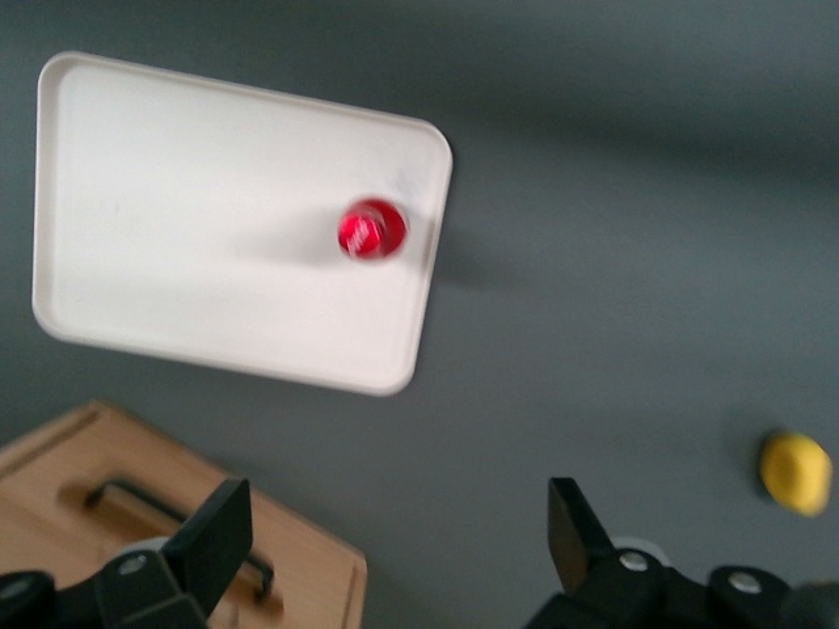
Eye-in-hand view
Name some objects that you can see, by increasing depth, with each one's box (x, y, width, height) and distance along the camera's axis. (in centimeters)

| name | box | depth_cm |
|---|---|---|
| red bottle | [338, 198, 70, 61] | 31.3 |
| wooden drawer box | [0, 402, 367, 227] | 39.7 |
| white tray | [33, 52, 419, 342] | 48.3 |
| yellow lemon | [759, 432, 73, 84] | 51.4 |

